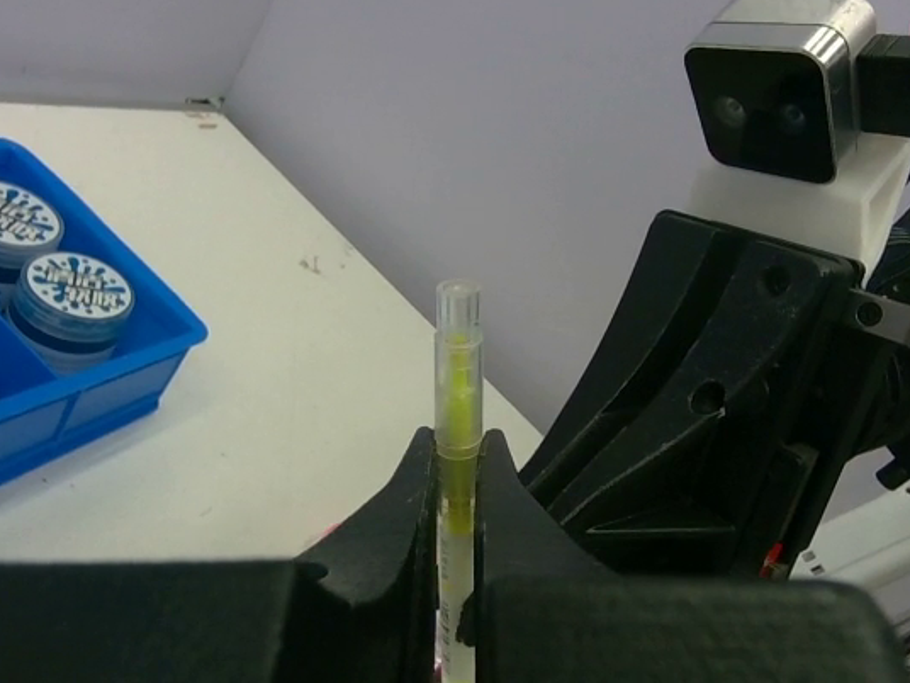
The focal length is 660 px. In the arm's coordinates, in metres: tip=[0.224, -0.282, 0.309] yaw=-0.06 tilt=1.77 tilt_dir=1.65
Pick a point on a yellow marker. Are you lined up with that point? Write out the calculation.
Yellow marker: pixel (459, 384)
Going straight down, the gripper lands: below the image
Gap right in the image ≈ -0.016 m
Gap up in the image ≈ -0.005 m (measured parallel to the ground, though from here the point appears above the landing spot)
Image right, in the arm's axes = (cos(yaw), sin(yaw)) = (cos(-0.06), sin(-0.06)) = (0.998, -0.060)
Image up, in the arm's axes = (-sin(yaw), cos(yaw)) = (0.060, 0.998)
Move = gap right * image right + gap up * image up = -0.016 * (0.998, -0.060) + (-0.005) * (0.060, 0.998) = (-0.016, -0.004) m
New position = tip + move = (0.224, -0.282) + (-0.016, -0.004) = (0.208, -0.286) m
Distance to move = sqrt((-0.016)^2 + (-0.004)^2) = 0.016 m
Lined up (within 0.02 m)? 0.016 < 0.02, so yes
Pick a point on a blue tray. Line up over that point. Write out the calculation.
Blue tray: pixel (44, 415)
Going straight down, the gripper lands: below the image
Gap right in the image ≈ -0.122 m
Gap up in the image ≈ 0.178 m
Image right, in the arm's axes = (cos(yaw), sin(yaw)) = (cos(-0.06), sin(-0.06)) = (0.998, -0.060)
Image up, in the arm's axes = (-sin(yaw), cos(yaw)) = (0.060, 0.998)
Move = gap right * image right + gap up * image up = -0.122 * (0.998, -0.060) + 0.178 * (0.060, 0.998) = (-0.111, 0.185) m
New position = tip + move = (0.224, -0.282) + (-0.111, 0.185) = (0.113, -0.097) m
Distance to move = sqrt((-0.111)^2 + 0.185^2) = 0.216 m
Lined up to begin with (within 0.02 m)? 0.216 >= 0.02, so no
